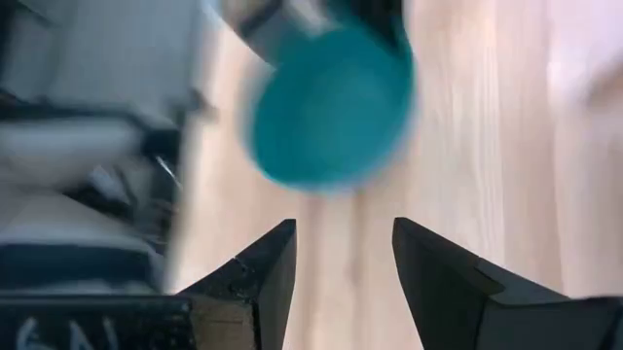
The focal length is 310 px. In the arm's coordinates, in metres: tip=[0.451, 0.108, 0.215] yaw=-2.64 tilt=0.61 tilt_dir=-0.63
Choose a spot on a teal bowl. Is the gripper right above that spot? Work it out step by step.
Teal bowl: pixel (331, 107)
Spot straight below the gripper: (384, 233)
Error right in the picture ≈ -0.032 m
Error up in the picture ≈ 0.097 m
Picture right, in the arm's axes = (cos(yaw), sin(yaw)) = (cos(-2.64), sin(-2.64)) = (-0.877, -0.481)
Picture up, in the arm's axes = (-sin(yaw), cos(yaw)) = (0.481, -0.877)
Move = error right * picture right + error up * picture up = -0.032 * (-0.877, -0.481) + 0.097 * (0.481, -0.877) = (0.075, -0.070) m
New position = tip + move = (0.451, 0.108) + (0.075, -0.070) = (0.526, 0.038) m
Distance to move = sqrt(0.075^2 + (-0.070)^2) = 0.103 m
Lined up (within 0.02 m)? 0.103 >= 0.02, so no
